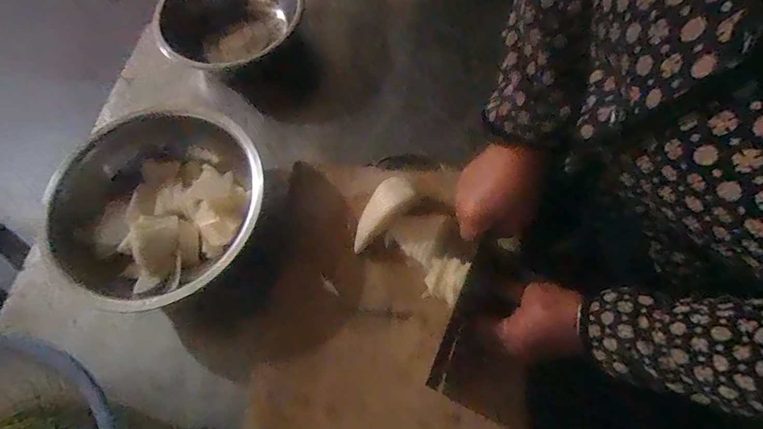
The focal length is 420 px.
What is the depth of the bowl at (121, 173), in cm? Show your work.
Opposite edges: (44, 208), (263, 208)
Actual span ≈ 27.9 cm
Span in pixels = 263 - 44 = 219 px
Depth = focal length * actual span / span in pixels = 420 * 27.9 / 219 = 53.5 cm
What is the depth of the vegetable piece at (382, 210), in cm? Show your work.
Opposite edges: (353, 248), (415, 190)
Actual span ≈ 10.5 cm
Span in pixels = sqrt((415 - 353)^2 + (248 - 190)^2) = 85 px
Depth = focal length * actual span / span in pixels = 420 * 10.5 / 85 = 51.9 cm
